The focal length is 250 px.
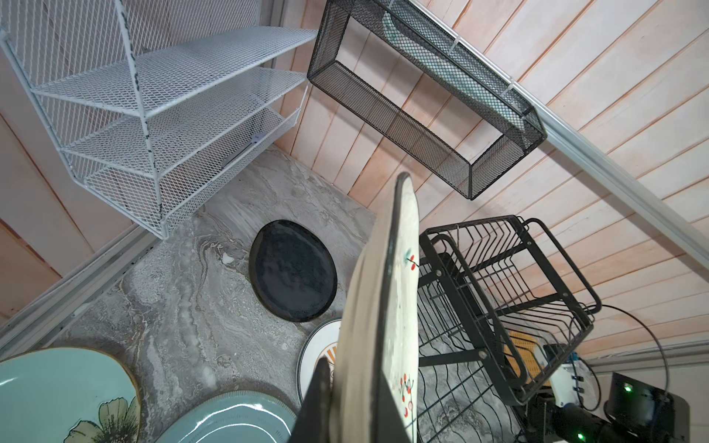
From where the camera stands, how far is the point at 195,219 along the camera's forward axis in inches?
18.46

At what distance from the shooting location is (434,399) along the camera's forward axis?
0.48m

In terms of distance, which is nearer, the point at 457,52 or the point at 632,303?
the point at 457,52

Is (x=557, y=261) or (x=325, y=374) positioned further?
(x=557, y=261)

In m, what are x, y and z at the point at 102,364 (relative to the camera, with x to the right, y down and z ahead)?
(-0.305, 0.159, 0.310)

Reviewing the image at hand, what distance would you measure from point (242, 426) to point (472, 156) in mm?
601

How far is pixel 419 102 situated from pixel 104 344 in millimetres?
629

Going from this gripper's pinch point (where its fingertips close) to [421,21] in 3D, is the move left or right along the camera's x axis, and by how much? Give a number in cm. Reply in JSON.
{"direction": "right", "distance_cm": 11.4}

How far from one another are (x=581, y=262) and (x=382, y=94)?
596mm

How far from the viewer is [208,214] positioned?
484mm

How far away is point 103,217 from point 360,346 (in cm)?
50.2

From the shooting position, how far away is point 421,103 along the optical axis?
498 mm

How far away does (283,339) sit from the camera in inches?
16.82

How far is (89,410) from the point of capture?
0.962 feet

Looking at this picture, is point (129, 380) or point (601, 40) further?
point (601, 40)

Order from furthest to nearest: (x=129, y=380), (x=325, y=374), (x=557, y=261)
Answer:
(x=557, y=261) → (x=129, y=380) → (x=325, y=374)

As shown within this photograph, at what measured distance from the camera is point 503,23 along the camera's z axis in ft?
1.27

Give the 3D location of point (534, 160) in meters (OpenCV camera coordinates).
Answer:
(0.374, -0.126, 0.494)

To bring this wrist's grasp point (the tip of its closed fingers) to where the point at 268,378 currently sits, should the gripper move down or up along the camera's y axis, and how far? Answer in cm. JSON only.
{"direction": "down", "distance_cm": 17.0}

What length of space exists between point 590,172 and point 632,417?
0.35 m

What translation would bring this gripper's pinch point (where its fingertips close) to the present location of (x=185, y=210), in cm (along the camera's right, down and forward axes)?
(-21.5, -7.4, 23.8)

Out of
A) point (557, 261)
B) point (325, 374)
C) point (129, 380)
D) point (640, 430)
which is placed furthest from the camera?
point (557, 261)

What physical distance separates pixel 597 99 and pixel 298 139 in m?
0.58

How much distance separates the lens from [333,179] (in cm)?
68.6

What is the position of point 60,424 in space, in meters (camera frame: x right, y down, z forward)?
(-0.324, 0.207, 0.279)

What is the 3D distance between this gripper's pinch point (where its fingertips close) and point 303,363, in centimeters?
35.9

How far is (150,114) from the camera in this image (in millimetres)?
179
